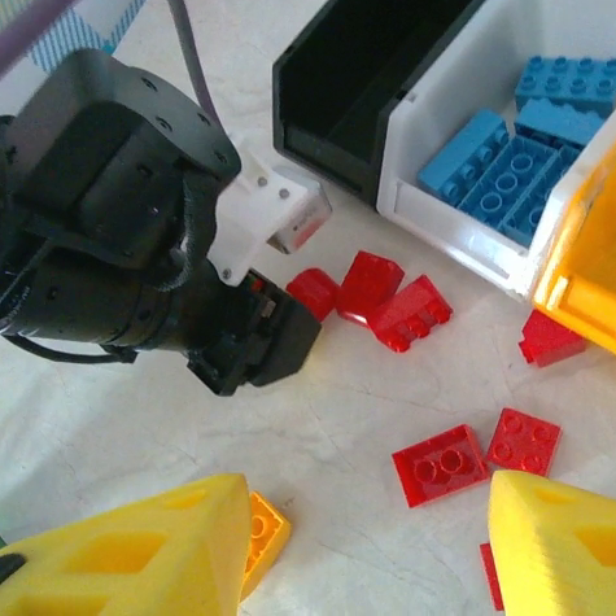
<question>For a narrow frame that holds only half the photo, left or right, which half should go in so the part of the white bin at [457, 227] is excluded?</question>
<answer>left</answer>
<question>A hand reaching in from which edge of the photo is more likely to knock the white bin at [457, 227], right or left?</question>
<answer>right</answer>
